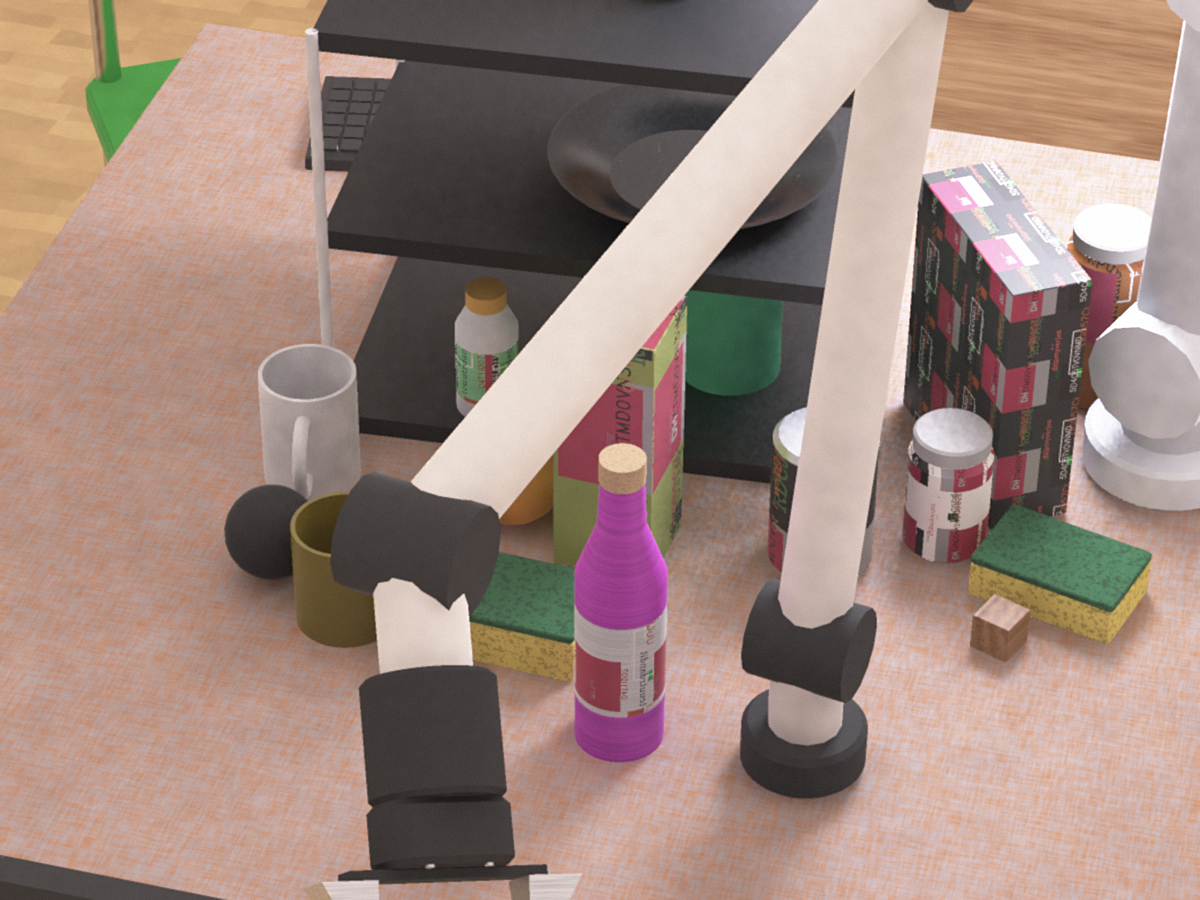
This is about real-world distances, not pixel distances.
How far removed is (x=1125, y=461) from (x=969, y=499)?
0.479 ft

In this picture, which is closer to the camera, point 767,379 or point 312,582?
point 312,582

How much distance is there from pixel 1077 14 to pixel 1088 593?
2059 mm

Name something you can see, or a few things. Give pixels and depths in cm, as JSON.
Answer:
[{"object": "jar", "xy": [948, 485], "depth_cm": 239.8}]

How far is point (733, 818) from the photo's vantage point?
2.24 metres

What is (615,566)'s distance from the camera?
2190 millimetres

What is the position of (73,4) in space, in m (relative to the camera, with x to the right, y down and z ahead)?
(-0.723, -0.612, 4.741)

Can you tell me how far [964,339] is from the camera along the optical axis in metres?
2.45

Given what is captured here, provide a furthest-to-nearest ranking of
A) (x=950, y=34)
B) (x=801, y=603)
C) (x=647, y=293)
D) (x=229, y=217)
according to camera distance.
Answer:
(x=950, y=34), (x=229, y=217), (x=801, y=603), (x=647, y=293)

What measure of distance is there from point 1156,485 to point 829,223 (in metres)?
0.30

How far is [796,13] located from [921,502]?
0.35 m

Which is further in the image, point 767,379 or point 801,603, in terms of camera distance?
point 767,379

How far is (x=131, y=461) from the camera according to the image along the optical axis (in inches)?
99.84

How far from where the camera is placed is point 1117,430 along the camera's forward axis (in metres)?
2.52

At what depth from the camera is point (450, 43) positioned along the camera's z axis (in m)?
2.35

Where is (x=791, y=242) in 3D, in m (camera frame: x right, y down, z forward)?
(0.136, -0.147, 2.451)

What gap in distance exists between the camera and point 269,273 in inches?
107.48

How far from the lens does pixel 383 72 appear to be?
2.97 m
